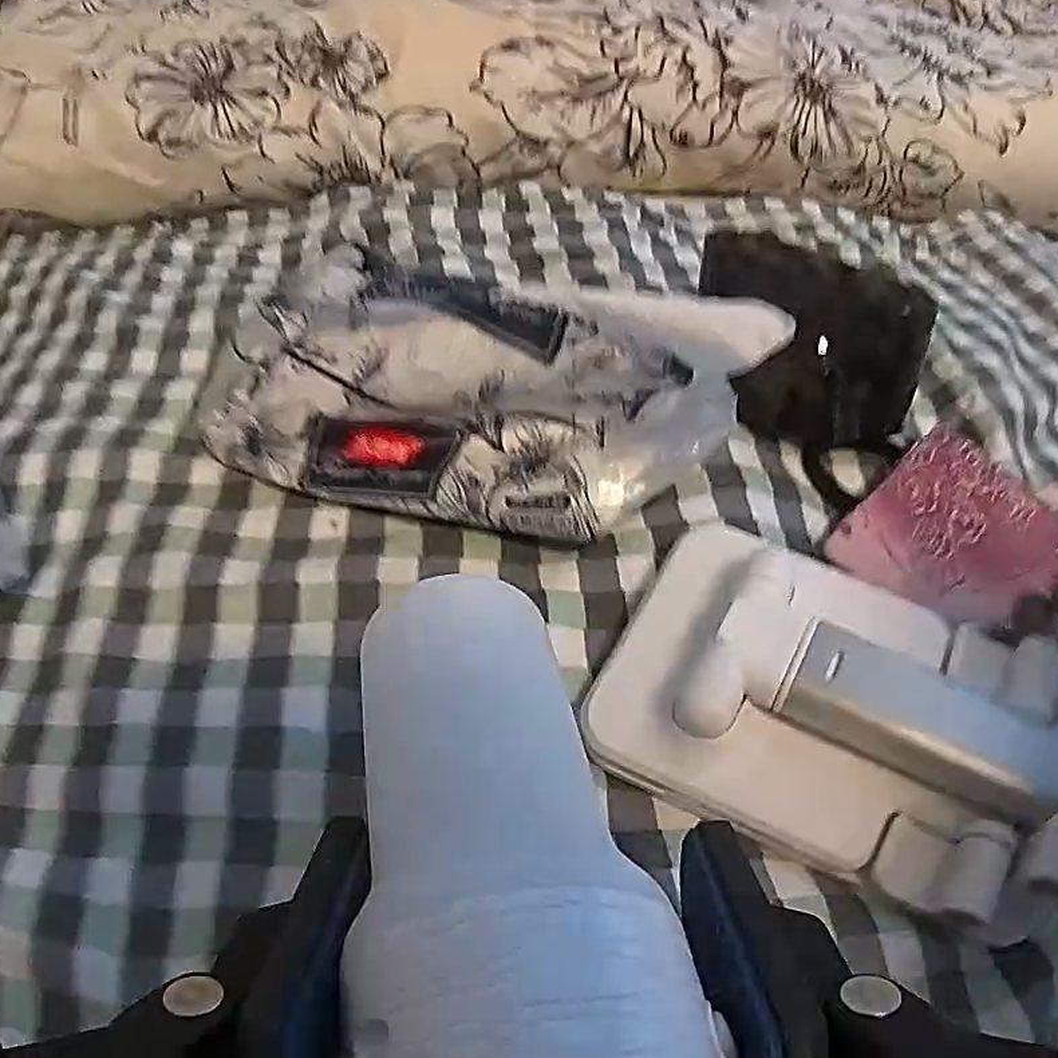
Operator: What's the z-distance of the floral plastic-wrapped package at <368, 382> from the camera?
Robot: Approx. 19cm.
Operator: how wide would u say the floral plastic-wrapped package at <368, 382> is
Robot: Approx. 6cm.
